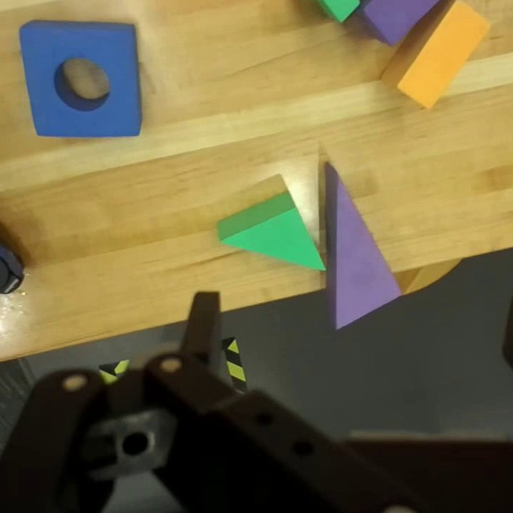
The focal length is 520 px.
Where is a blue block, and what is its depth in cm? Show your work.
Location: (70, 116)
Edges: (25, 79), (138, 77)
Size in the image = √((138 - 25)² + (79 - 77)²) = 113 px
Physical size ≈ 7.7 cm
Depth = focal length × physical size / size in the image = 520 × 7.7 / 113 = 35.4 cm
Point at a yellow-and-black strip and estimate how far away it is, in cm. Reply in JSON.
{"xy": [231, 351], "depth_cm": 184.6}
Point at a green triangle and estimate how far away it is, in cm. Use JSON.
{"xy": [263, 230], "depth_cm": 45.2}
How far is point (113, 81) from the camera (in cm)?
37.6
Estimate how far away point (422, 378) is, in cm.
206.2
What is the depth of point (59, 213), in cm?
45.5
